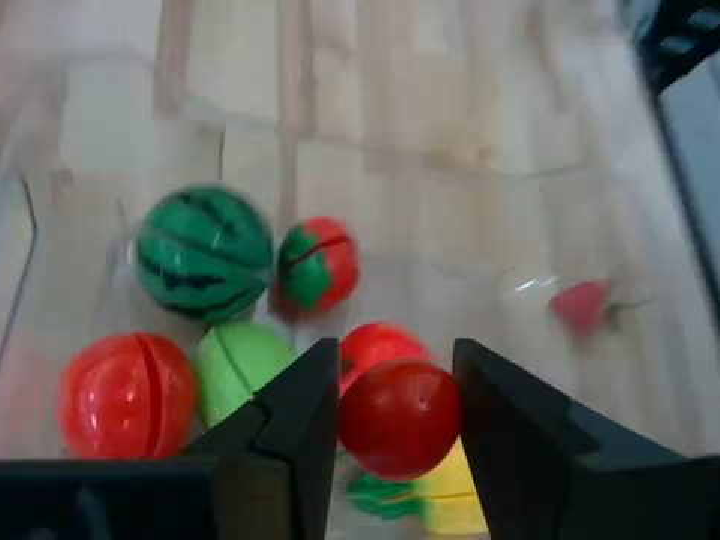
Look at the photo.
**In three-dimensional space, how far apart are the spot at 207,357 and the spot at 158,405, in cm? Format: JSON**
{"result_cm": 2.8}

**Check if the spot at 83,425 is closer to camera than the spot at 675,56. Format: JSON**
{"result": true}

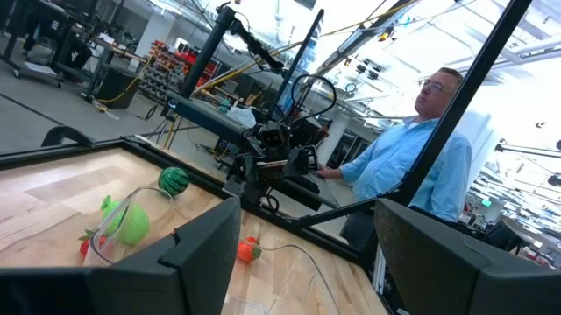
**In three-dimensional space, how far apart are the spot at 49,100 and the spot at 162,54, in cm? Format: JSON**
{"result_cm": 155.5}

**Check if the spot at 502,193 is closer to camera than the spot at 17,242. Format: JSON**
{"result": false}

